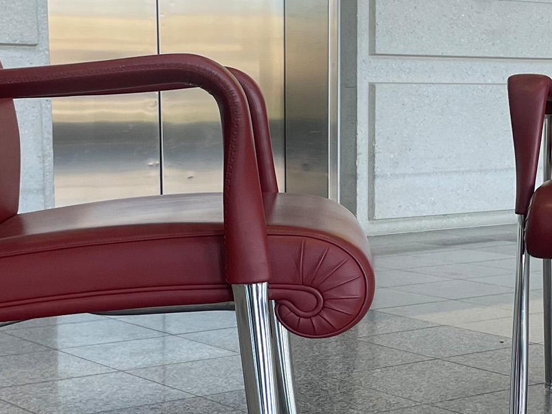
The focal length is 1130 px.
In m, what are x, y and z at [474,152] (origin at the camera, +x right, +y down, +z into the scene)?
(0.93, -0.25, 5.28)

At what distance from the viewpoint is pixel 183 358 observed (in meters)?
2.61

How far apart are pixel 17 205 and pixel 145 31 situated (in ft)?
10.1

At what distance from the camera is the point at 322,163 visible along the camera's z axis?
4.99m

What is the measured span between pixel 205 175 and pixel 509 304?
6.09 ft

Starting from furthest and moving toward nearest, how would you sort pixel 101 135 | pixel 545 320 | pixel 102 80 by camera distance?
1. pixel 101 135
2. pixel 545 320
3. pixel 102 80

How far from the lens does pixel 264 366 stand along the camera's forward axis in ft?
3.84

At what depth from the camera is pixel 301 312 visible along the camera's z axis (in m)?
1.20

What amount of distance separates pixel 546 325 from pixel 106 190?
2.61 metres

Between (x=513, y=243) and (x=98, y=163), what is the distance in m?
1.77

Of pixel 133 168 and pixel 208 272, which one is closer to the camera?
pixel 208 272

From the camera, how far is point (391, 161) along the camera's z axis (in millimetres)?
5013

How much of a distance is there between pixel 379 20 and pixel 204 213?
12.3 feet

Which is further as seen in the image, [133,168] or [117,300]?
[133,168]

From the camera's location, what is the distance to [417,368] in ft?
8.13

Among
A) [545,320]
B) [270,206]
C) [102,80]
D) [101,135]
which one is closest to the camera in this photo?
[102,80]

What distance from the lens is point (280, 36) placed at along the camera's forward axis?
16.3 ft

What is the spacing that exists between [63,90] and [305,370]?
4.68 feet

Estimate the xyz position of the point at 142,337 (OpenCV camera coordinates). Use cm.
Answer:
(-34, 33, 287)

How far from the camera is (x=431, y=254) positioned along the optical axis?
176 inches

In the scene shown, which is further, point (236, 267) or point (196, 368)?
point (196, 368)

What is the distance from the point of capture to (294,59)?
497cm

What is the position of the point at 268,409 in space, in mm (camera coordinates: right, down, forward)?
(-8, 210, 1171)
